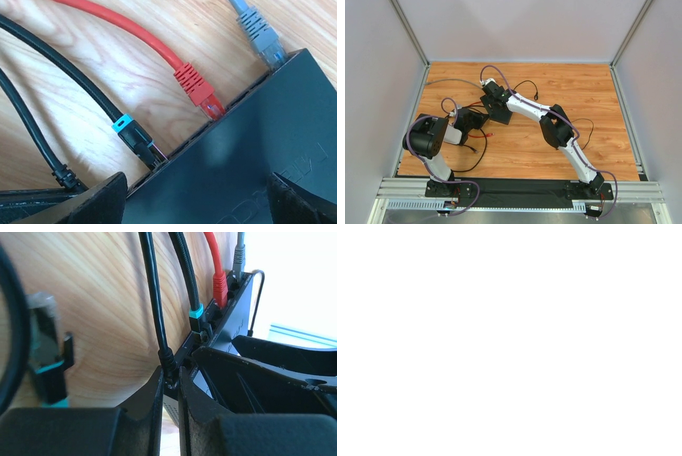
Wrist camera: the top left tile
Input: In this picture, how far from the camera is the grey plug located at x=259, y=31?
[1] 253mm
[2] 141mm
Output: 2
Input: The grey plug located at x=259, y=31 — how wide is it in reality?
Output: 14mm.
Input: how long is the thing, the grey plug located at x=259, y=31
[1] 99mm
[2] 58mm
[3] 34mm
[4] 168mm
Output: 3
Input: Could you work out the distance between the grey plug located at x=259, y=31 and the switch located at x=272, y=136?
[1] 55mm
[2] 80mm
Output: 1
